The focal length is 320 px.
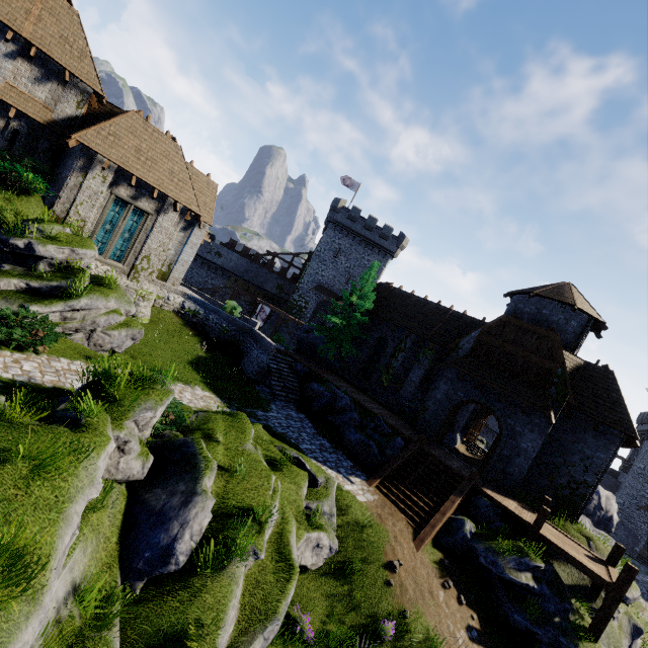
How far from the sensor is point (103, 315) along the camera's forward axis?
13195 millimetres

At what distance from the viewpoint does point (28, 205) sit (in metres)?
15.2

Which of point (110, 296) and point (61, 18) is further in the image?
point (61, 18)

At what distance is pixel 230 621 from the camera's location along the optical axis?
6.83m

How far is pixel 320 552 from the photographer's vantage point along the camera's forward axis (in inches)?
414

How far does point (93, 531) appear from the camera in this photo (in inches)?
251

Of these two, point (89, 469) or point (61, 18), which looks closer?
point (89, 469)

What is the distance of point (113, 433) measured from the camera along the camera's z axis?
740 centimetres

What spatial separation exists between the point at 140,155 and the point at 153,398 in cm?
1564

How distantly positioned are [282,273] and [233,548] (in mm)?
42144

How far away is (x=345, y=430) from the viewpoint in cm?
1839

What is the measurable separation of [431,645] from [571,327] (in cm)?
1914

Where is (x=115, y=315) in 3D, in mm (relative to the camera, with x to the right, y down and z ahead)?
(-8690, -359, 13531)

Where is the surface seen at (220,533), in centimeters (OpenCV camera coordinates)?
(-255, 514, 797)

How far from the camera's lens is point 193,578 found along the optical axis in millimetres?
7055

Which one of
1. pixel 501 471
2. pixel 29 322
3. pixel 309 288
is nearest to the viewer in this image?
pixel 29 322

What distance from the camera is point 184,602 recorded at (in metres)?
6.62

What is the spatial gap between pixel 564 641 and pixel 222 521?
542 inches

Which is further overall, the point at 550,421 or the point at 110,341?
the point at 550,421

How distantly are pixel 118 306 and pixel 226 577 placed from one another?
11434mm

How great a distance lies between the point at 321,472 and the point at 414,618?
17.4 ft

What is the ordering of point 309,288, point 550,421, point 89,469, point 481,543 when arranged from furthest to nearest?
point 309,288, point 550,421, point 481,543, point 89,469

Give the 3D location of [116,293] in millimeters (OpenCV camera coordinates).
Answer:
(-9062, -1352, 14180)
